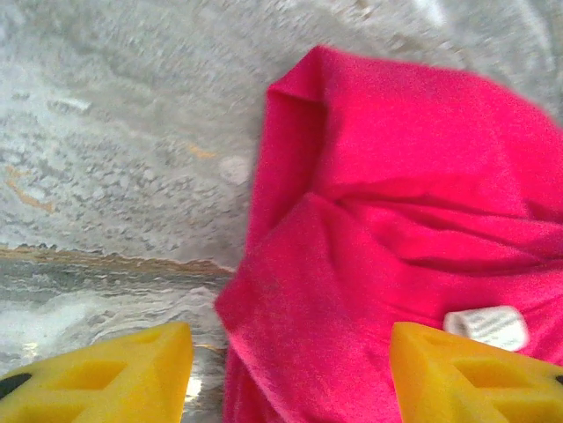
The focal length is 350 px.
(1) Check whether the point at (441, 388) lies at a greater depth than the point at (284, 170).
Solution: No
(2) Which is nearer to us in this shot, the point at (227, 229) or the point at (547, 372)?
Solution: The point at (547, 372)
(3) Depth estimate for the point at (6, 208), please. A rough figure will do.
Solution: ~0.10 m
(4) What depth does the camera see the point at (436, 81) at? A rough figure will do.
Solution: ~0.11 m
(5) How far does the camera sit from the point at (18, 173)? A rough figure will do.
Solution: ~0.10 m
